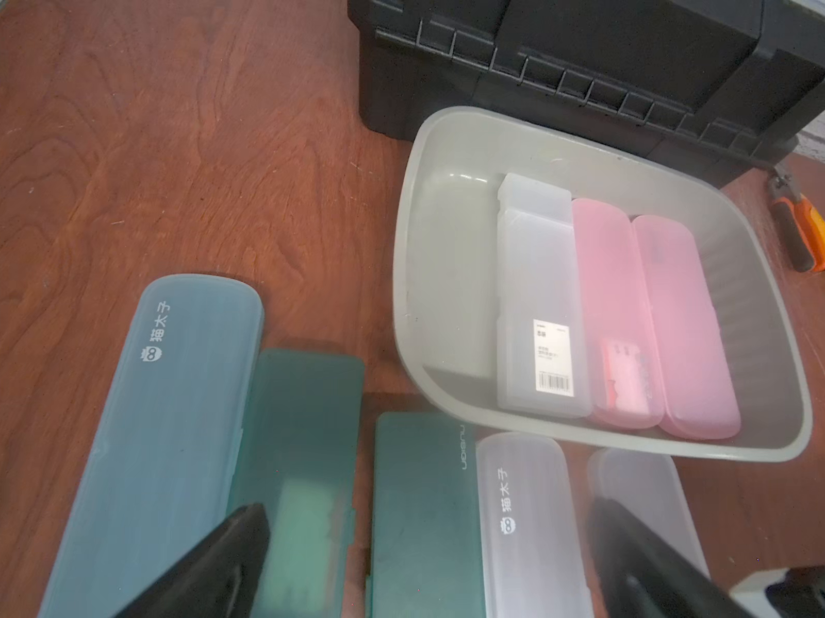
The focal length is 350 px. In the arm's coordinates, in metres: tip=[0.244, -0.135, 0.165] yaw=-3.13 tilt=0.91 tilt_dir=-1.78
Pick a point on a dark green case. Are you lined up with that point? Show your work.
Dark green case: pixel (426, 569)
Spot straight below the gripper: (374, 495)
Gap right in the image ≈ 0.033 m
Gap up in the image ≈ -0.037 m
Image right, in the arm's axes = (cos(yaw), sin(yaw)) = (cos(-3.13), sin(-3.13)) = (-1.000, -0.012)
Image up, in the arm's axes = (-sin(yaw), cos(yaw)) = (0.012, -1.000)
Move = gap right * image right + gap up * image up = 0.033 * (-1.000, -0.012) + (-0.037) * (0.012, -1.000) = (-0.033, 0.037) m
Goal = tip + move = (0.244, -0.135) + (-0.033, 0.037) = (0.211, -0.098) m
Length of the move = sqrt((-0.033)^2 + 0.037^2) = 0.050 m
Lined up (within 0.02 m)? 0.050 >= 0.02, so no
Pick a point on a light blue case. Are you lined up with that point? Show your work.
Light blue case: pixel (151, 498)
Spot straight below the gripper: (374, 495)
Gap right in the image ≈ -0.123 m
Gap up in the image ≈ -0.001 m
Image right, in the arm's axes = (cos(yaw), sin(yaw)) = (cos(-3.13), sin(-3.13)) = (-1.000, -0.012)
Image up, in the arm's axes = (-sin(yaw), cos(yaw)) = (0.012, -1.000)
Move = gap right * image right + gap up * image up = -0.123 * (-1.000, -0.012) + (-0.001) * (0.012, -1.000) = (0.123, 0.002) m
Goal = tip + move = (0.244, -0.135) + (0.123, 0.002) = (0.367, -0.133) m
Length of the move = sqrt(0.123^2 + 0.002^2) = 0.123 m
Lined up (within 0.02 m)? 0.123 >= 0.02, so no
